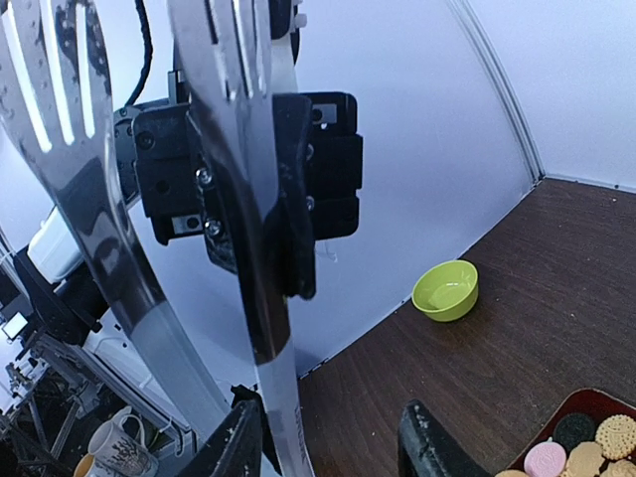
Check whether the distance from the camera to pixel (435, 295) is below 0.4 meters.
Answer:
No
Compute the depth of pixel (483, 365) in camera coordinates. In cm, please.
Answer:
39.7 centimeters
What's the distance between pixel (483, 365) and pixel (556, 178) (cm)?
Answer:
50.4 centimeters
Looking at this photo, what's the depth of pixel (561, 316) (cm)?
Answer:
37.1 centimeters
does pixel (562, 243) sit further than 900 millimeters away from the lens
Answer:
No
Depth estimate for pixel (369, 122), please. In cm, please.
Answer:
57.5 centimeters
